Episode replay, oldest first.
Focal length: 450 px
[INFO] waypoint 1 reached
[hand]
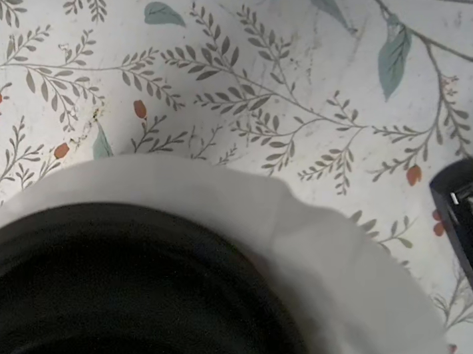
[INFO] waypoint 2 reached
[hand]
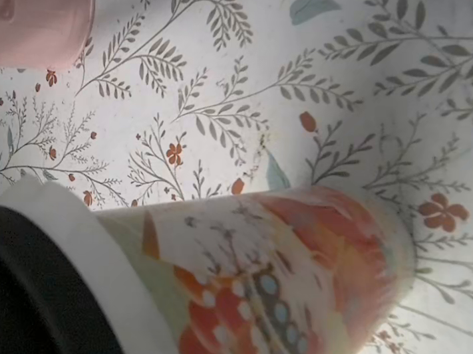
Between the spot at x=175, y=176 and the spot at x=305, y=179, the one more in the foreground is the spot at x=305, y=179.
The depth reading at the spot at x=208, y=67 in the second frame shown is 26.3 cm.
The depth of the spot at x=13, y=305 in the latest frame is 7.2 cm.
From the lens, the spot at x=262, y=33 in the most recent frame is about 24.3 cm away.
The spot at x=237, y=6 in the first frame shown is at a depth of 25.4 cm.
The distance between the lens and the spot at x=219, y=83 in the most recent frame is 26.0 cm.
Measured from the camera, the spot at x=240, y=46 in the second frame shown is 25.1 cm away.
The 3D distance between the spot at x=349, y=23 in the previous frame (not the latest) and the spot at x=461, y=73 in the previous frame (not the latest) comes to 6.6 cm.
